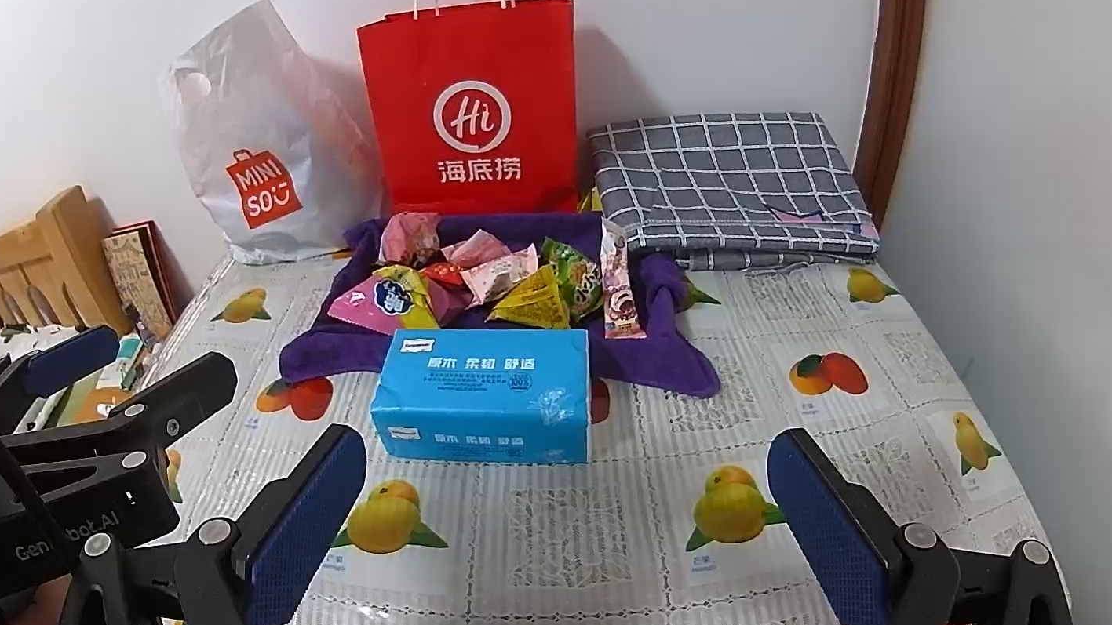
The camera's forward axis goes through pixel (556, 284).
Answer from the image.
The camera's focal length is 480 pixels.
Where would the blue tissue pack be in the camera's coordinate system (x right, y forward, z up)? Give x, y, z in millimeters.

[-74, 322, -71]

